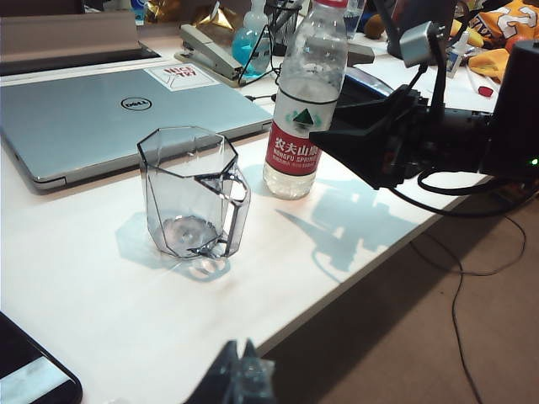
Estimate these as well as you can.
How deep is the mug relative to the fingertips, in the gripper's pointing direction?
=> About 203 millimeters.
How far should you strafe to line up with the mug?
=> It comes to 60 millimeters left.
